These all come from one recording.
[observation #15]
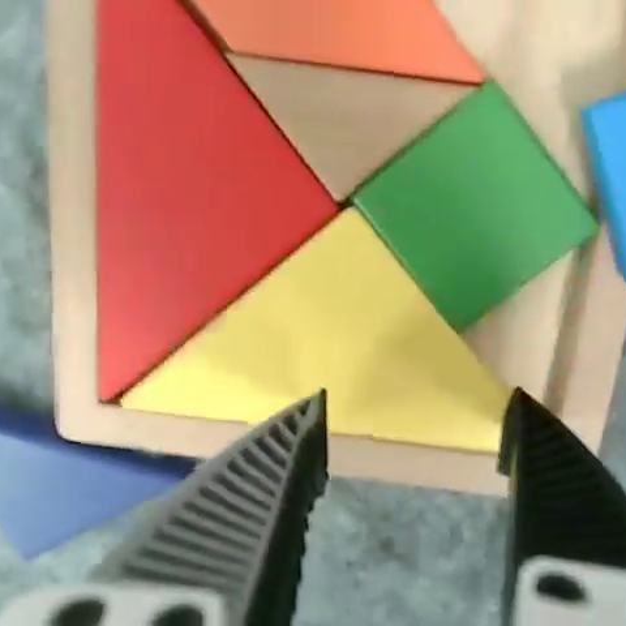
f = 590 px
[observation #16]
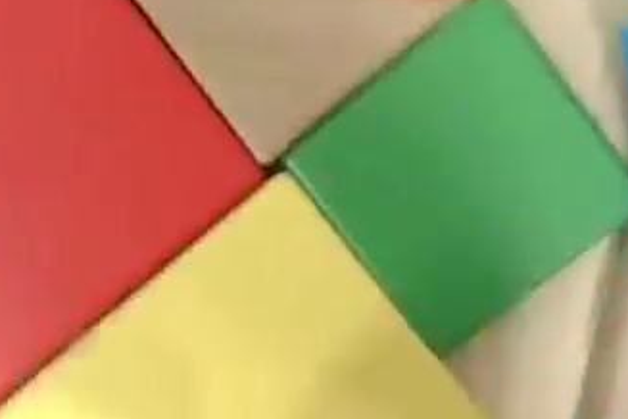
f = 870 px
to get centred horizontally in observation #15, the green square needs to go left.
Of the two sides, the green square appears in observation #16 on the right.
